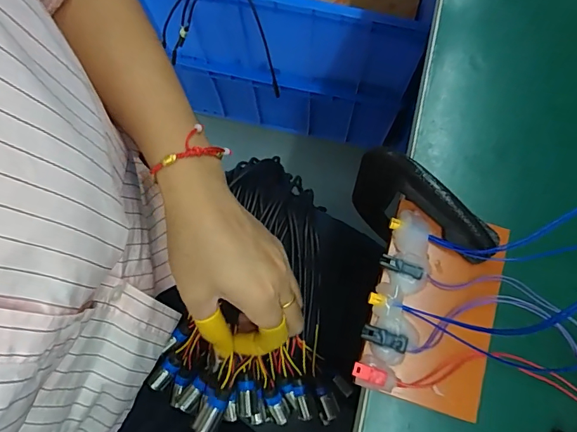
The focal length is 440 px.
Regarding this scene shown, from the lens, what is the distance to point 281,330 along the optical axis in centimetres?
32.7

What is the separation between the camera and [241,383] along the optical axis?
38.3cm

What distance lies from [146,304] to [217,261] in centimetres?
9.1

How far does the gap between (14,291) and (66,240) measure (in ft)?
0.103

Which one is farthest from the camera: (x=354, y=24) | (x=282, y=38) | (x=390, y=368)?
(x=282, y=38)

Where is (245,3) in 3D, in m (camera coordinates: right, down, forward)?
(-0.071, -0.348, 0.716)

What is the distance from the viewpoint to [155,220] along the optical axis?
39.7 centimetres

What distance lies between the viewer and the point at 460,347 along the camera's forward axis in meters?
0.260

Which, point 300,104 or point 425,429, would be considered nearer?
point 425,429

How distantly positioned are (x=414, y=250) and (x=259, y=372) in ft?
0.688

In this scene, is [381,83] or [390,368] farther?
[381,83]

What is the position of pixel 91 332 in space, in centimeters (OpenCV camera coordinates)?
(-14.1, 8.4, 31.4)

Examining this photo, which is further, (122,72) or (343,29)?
(343,29)

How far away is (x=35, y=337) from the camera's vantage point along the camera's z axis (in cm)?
20.9

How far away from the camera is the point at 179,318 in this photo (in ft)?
1.277

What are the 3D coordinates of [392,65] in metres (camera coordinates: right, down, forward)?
(0.183, -0.264, 0.769)

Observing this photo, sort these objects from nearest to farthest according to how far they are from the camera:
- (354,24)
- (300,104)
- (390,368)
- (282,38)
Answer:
(390,368)
(354,24)
(282,38)
(300,104)

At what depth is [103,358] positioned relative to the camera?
0.338 m

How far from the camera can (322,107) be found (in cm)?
94.1

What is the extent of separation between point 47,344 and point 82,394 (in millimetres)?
140

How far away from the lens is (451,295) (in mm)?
272

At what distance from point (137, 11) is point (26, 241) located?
0.222 m

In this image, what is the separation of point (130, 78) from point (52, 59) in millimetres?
88
